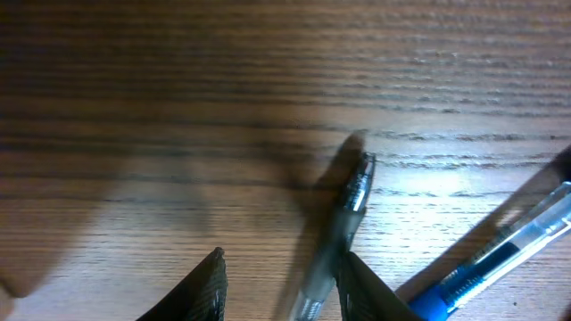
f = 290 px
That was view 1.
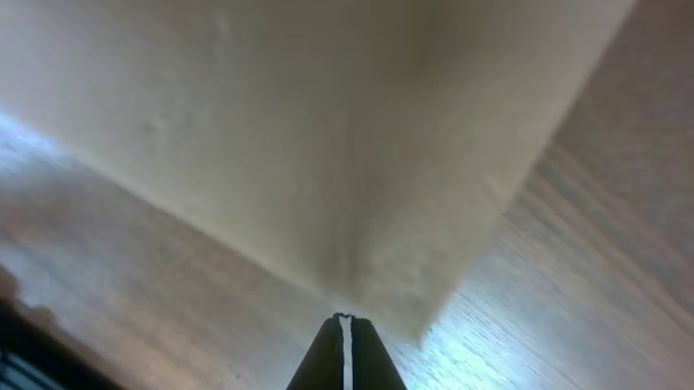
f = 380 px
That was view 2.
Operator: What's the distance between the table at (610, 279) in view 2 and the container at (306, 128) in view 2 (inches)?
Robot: about 8.1 inches
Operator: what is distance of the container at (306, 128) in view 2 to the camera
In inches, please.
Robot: about 9.0 inches
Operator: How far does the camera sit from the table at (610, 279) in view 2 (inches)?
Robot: about 8.9 inches
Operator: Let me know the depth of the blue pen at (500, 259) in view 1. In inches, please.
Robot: about 3.9 inches
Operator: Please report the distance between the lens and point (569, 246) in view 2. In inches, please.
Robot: about 8.8 inches
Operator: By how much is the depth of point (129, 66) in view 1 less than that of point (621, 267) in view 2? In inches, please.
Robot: 5.6 inches
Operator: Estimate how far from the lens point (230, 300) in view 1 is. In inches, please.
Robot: about 4.8 inches
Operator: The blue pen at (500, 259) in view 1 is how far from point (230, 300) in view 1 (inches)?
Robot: about 4.1 inches
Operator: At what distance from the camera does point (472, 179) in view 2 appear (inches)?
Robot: about 8.7 inches
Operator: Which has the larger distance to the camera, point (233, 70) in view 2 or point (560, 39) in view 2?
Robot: point (233, 70) in view 2
